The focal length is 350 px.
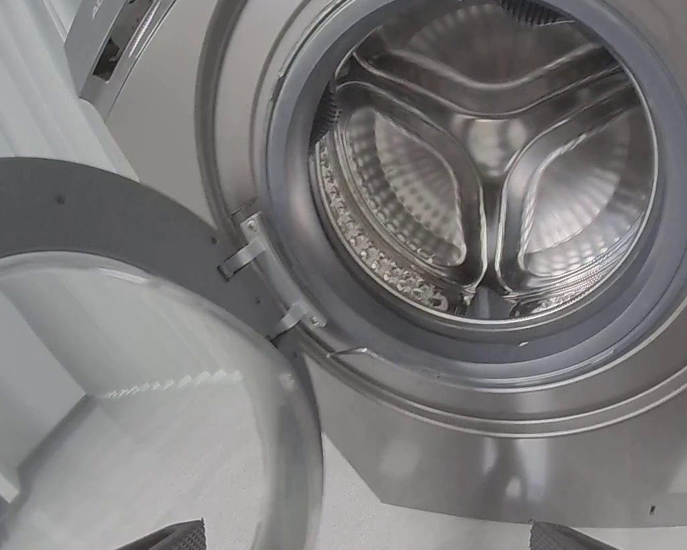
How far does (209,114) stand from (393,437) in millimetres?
391

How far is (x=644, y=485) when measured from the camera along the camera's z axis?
245 mm

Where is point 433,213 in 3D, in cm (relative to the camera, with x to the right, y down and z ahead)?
(14.0, -9.9, 54.5)

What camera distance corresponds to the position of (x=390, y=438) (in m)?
0.394

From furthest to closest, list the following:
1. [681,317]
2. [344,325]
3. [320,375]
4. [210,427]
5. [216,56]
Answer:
[210,427], [320,375], [344,325], [216,56], [681,317]

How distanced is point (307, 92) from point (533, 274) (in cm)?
42.8

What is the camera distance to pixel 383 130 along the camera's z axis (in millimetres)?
515

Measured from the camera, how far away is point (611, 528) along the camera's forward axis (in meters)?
0.294

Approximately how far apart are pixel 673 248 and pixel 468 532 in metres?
0.481

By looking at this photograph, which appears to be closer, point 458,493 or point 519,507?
point 519,507

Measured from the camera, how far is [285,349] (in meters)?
0.326

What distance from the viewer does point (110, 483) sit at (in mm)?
1195

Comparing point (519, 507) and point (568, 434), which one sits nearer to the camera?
point (568, 434)

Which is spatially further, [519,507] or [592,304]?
[519,507]

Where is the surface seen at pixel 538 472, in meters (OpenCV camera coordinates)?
(0.215, 0.207, 0.306)

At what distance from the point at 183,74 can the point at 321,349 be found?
0.960 ft

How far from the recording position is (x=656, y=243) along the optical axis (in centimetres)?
19.2

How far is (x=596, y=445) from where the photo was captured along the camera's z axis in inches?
10.04

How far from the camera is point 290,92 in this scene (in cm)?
24.5

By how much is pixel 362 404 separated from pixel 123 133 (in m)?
0.399

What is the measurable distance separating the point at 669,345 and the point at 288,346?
12.80 inches

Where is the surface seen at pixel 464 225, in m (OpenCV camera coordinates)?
(0.185, -0.080, 0.531)

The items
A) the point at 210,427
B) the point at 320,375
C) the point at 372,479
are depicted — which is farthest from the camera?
the point at 210,427
